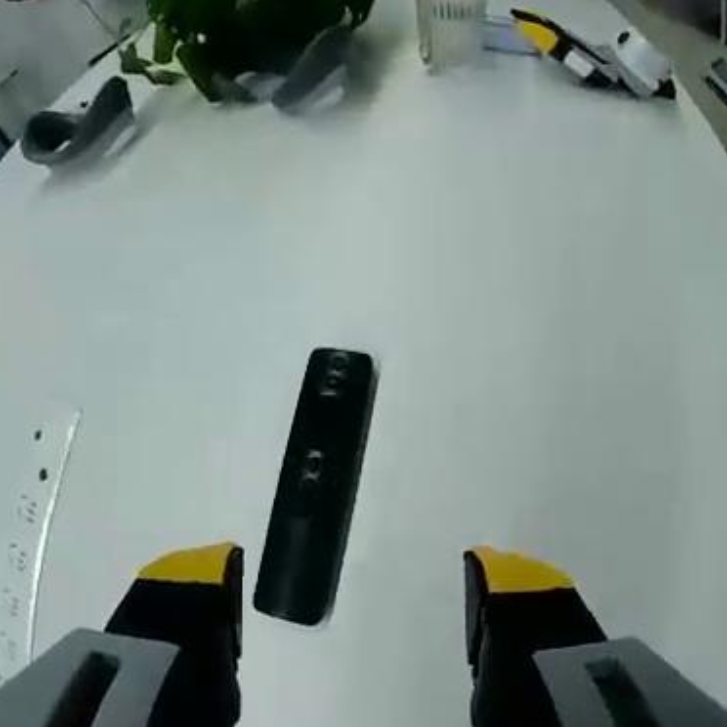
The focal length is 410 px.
- width (the black remote control) (inches): 1.6
- camera-to-black remote control distance (inches): 8.0
- true distance the table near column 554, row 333 to the black remote control near column 315, row 483 (inches): 6.5
